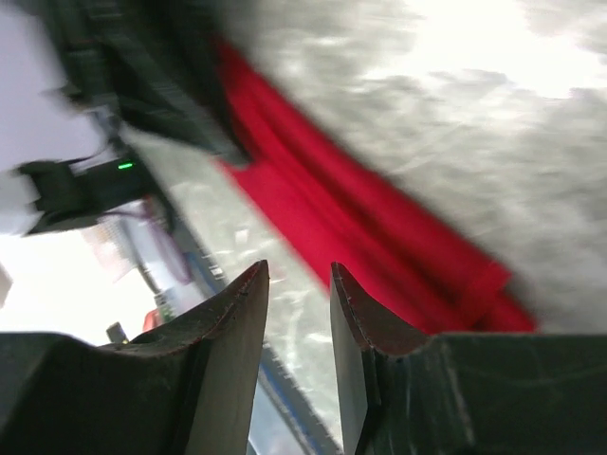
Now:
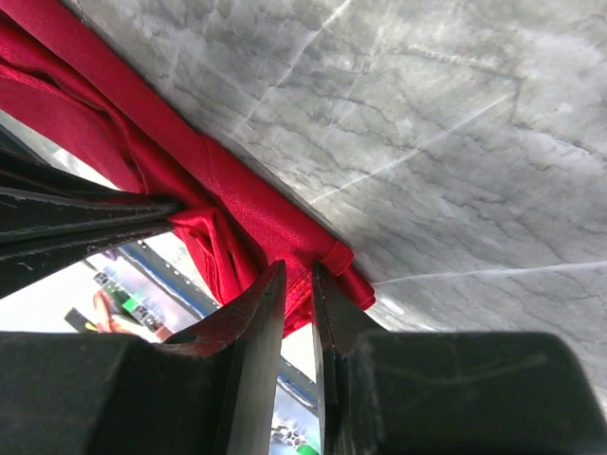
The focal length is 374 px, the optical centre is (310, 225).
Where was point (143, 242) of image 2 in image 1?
[220, 273]
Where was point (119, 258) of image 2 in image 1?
[191, 283]
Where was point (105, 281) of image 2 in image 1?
[163, 303]
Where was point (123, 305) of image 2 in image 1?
hidden
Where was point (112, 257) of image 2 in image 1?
[185, 281]
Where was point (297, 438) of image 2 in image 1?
out of view
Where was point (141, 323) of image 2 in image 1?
hidden
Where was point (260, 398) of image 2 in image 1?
on the gripper
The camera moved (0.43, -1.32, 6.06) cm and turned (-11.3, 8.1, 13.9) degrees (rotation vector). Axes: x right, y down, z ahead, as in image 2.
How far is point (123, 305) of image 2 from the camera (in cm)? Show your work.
In image 1: hidden, so can't triangulate
Estimated depth ≈ 91.0 cm
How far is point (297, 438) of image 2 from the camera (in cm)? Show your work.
In image 1: out of view, so can't triangulate
Estimated depth ≈ 75.1 cm
